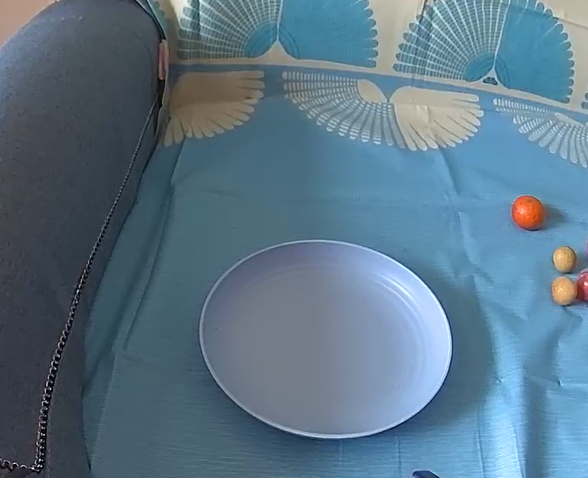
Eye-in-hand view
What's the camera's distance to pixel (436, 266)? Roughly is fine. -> roughly 21 inches
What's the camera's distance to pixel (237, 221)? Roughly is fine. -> roughly 22 inches
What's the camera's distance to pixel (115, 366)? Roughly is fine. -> roughly 16 inches
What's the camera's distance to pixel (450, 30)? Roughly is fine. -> roughly 28 inches
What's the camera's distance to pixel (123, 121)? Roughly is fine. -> roughly 22 inches
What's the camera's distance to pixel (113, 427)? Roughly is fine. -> roughly 14 inches
